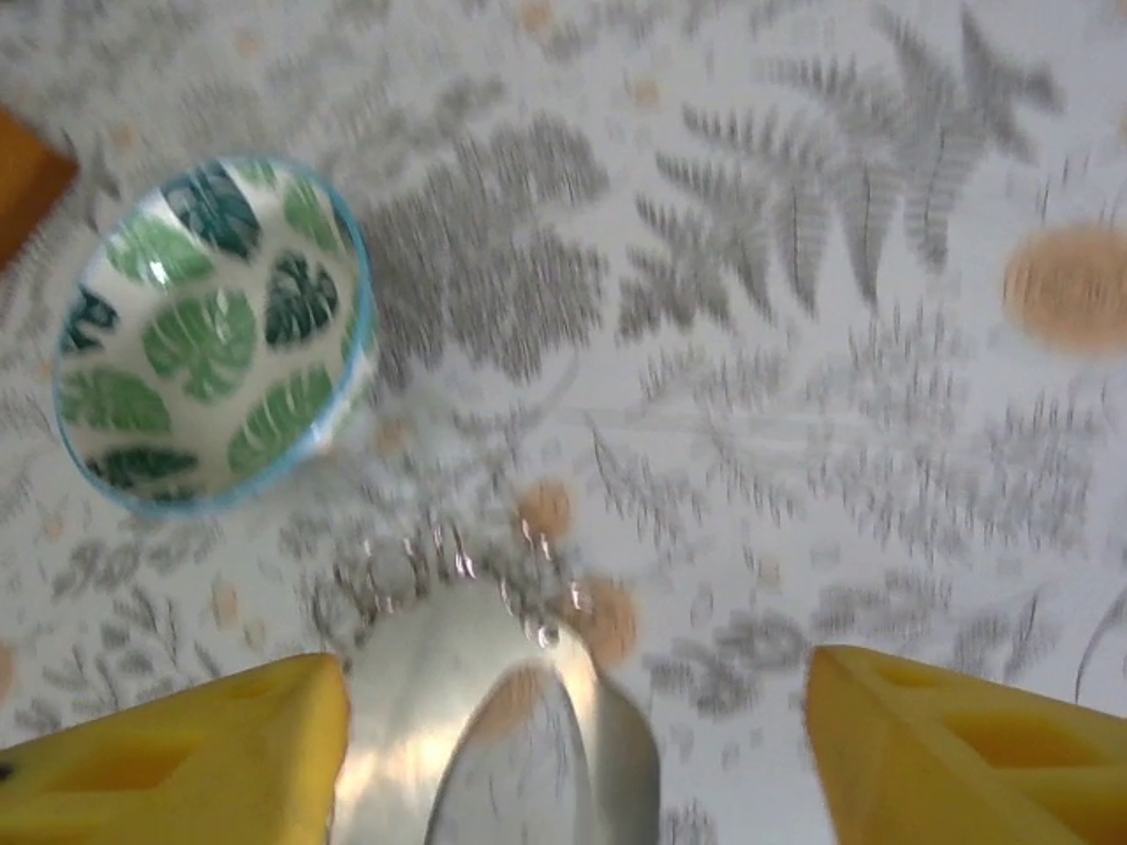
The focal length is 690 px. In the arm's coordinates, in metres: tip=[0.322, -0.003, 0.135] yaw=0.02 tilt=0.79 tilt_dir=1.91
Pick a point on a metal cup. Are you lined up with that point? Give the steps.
Metal cup: at (476, 696)
Spot straight below the gripper: (698, 657)
Gap right in the image ~ -0.071 m
Gap up in the image ~ -0.011 m
Image right, in the arm's axes = (cos(yaw), sin(yaw)) = (cos(0.02), sin(0.02)) = (1.000, 0.020)
Image up, in the arm's axes = (-sin(yaw), cos(yaw)) = (-0.020, 1.000)
Move = gap right * image right + gap up * image up = -0.071 * (1.000, 0.020) + (-0.011) * (-0.020, 1.000) = (-0.071, -0.012) m
Goal = tip + move = (0.322, -0.003) + (-0.071, -0.012) = (0.251, -0.015) m
Length of the move = sqrt((-0.071)**2 + (-0.012)**2) = 0.072 m
Lined up (within 0.02 m)? 0.072 >= 0.02, so no
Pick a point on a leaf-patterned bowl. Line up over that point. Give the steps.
Leaf-patterned bowl: at (212, 354)
Spot straight below the gripper: (698, 657)
Gap right in the image ~ -0.177 m
Gap up in the image ~ 0.116 m
Image right, in the arm's axes = (cos(yaw), sin(yaw)) = (cos(0.02), sin(0.02)) = (1.000, 0.020)
Image up, in the arm's axes = (-sin(yaw), cos(yaw)) = (-0.020, 1.000)
Move = gap right * image right + gap up * image up = -0.177 * (1.000, 0.020) + 0.116 * (-0.020, 1.000) = (-0.179, 0.112) m
Goal = tip + move = (0.322, -0.003) + (-0.179, 0.112) = (0.143, 0.109) m
Length of the move = sqrt((-0.179)**2 + 0.112**2) = 0.211 m
Lined up before the move (within 0.02 m)? 0.211 >= 0.02, so no
